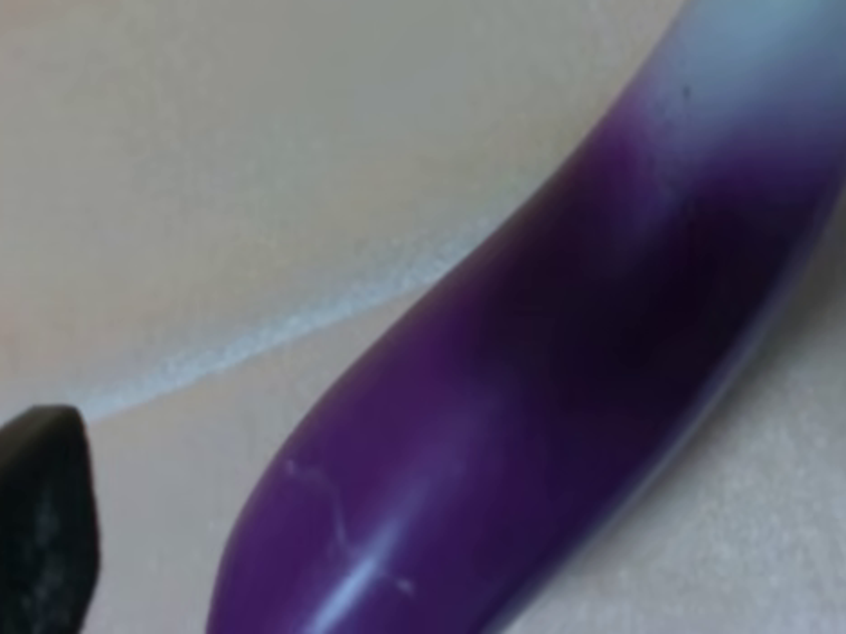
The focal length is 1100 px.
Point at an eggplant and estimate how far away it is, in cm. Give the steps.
Pixel: (611, 291)
Opposite edges: (548, 179), (751, 341)
Size in pixels = √((751 - 548)² + (341 - 179)²) = 260 px
Physical size ≈ 4.0 cm
Depth = focal length × physical size / size in pixels = 1100 × 4.0 / 260 = 16.9 cm
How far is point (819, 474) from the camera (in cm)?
20.7
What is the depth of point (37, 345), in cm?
23.7
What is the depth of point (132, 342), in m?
0.232
